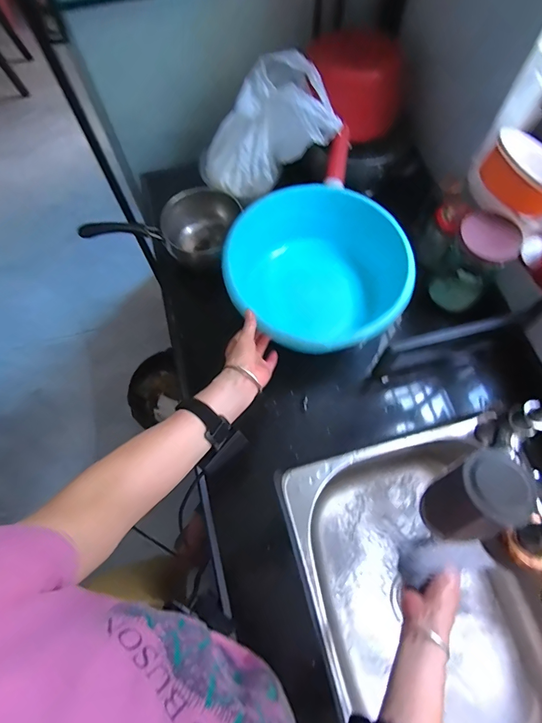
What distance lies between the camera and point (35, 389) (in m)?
1.611

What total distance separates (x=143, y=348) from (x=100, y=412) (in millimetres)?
270

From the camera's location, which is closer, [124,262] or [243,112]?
[243,112]

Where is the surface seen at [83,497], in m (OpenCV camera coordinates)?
(-0.175, 0.127, 0.362)

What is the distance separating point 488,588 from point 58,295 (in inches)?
71.68

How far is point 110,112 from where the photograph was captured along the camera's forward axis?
839 mm

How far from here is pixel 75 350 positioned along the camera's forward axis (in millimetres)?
1688

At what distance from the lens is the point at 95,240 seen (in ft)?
5.772

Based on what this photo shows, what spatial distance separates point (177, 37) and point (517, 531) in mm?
960

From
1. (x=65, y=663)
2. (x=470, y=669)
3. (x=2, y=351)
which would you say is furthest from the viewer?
(x=2, y=351)

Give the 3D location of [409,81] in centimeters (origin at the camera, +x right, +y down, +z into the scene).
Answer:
(27.4, -55.4, 76.6)

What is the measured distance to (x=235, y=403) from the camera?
0.503 m

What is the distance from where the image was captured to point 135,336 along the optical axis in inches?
56.06

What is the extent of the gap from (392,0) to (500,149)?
0.407 m

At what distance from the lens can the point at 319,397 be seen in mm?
688

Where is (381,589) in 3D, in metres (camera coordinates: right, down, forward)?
(0.215, 0.442, 0.750)

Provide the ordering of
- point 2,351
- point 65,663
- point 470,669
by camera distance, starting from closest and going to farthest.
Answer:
point 65,663
point 470,669
point 2,351

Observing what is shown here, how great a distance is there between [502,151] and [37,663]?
2.572 feet

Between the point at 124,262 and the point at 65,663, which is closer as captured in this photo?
the point at 65,663

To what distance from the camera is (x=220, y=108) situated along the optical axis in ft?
2.910

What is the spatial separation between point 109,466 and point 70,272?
5.313 feet

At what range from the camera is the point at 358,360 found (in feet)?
2.353

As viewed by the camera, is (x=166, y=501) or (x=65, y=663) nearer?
(x=65, y=663)
